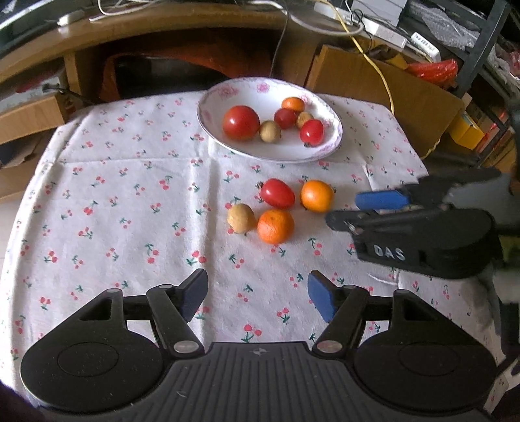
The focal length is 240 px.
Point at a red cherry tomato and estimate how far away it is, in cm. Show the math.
Position in the image: (277, 193)
Edges: (262, 185), (294, 203)
Apparent size = √((294 − 262)² + (203 − 185)²) = 37 px
True size ≈ 3.5 cm
Depth = focal length × true size / apparent size = 240 × 3.5 / 37 = 22.7 cm
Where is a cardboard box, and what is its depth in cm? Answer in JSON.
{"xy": [355, 78], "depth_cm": 34.5}
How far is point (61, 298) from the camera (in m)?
0.15
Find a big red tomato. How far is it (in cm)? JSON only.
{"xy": [240, 122], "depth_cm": 24.5}
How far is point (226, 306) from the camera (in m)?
0.18
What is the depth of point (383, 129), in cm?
35.2
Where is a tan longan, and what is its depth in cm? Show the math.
Position in the image: (241, 218)
Edges: (231, 207), (251, 230)
Apparent size = √((251 − 231)² + (230 − 207)²) = 30 px
True size ≈ 2.6 cm
Depth = focal length × true size / apparent size = 240 × 2.6 / 30 = 20.8 cm
